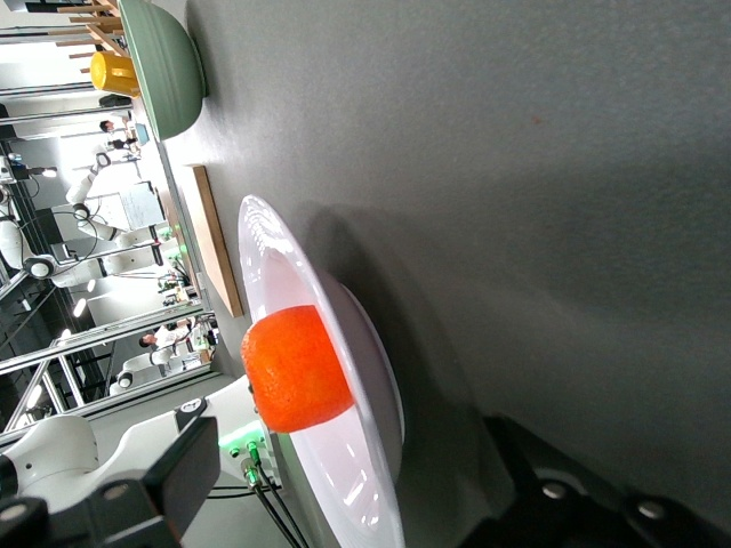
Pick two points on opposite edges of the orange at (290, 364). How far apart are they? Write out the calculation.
Actual size ≈ 5.6 cm
Edges: (272, 315), (314, 425)
Size in the image = √((314 - 272)² + (425 - 315)²) = 118 px
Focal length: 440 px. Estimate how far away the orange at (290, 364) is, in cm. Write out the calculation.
Depth = focal length × actual size / size in the image = 440 × 5.6 / 118 = 20.9 cm
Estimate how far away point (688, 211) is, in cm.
7.5
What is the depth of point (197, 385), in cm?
135.8
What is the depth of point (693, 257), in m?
0.077
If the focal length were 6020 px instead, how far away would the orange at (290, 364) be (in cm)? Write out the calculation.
Depth = focal length × actual size / size in the image = 6020 × 5.6 / 118 = 285.7 cm
